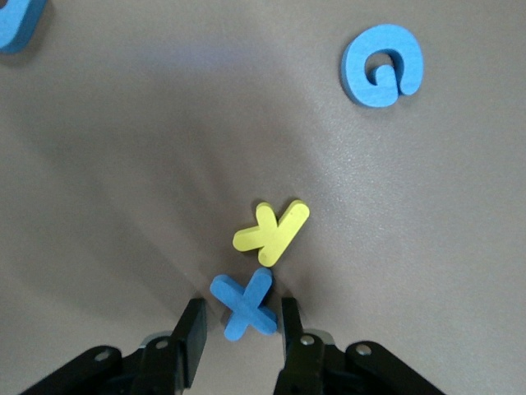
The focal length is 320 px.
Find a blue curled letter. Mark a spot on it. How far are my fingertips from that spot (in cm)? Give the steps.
Where the fingertips would meet: at (243, 314), depth ≈ 16.4 cm
Blue curled letter: at (393, 40), depth ≈ 12.6 cm
Forward = object depth − fingertip depth = 12.6 − 16.4 = -3.8 cm
Right of the fingertips ≈ 6.2 cm
Down from the fingertips ≈ -12.3 cm
Distance = √(forward² + right² + down²) = √((-3.8)² + 6.2² + (-12.3)²) = 14.3 cm
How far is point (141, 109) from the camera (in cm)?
13.6
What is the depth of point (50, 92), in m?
0.134
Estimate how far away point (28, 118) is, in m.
0.136
